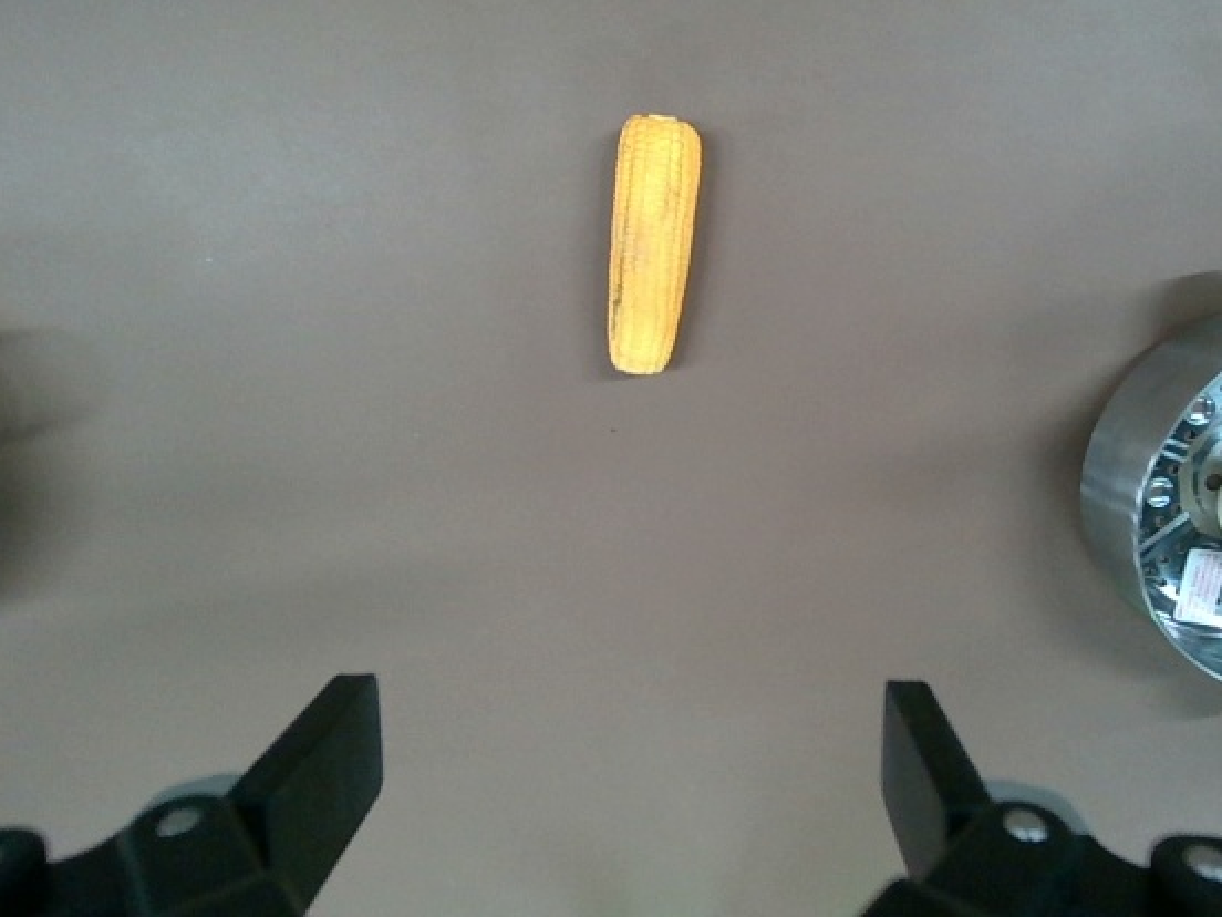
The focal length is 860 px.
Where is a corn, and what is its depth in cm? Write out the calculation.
Position in the image: (654, 244)
Opposite edges: (639, 376), (663, 115)
Size in the image = √((663 − 639)² + (376 − 115)²) = 262 px
Real size ≈ 15.6 cm
Distance from the camera = focal length × real size / size in the image = 860 × 15.6 / 262 = 51.2 cm
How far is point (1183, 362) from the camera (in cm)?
53.2
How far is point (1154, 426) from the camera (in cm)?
51.6
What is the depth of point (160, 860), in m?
0.098
